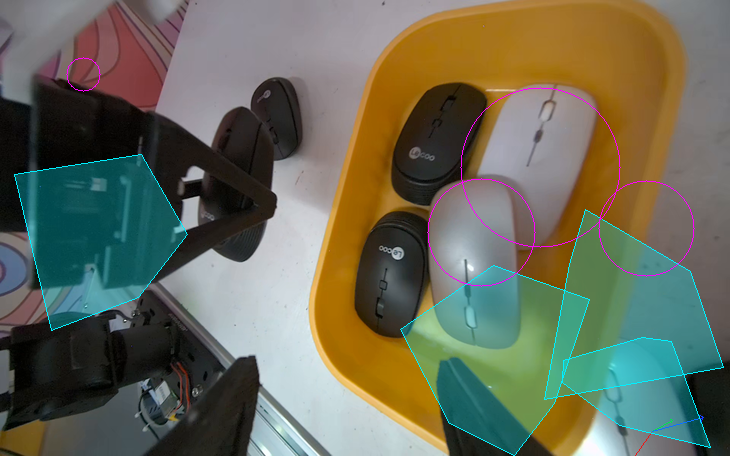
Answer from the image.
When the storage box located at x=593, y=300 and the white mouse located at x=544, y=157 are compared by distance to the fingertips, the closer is the storage box.
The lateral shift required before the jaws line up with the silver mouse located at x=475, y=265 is 8.0 centimeters to the right.
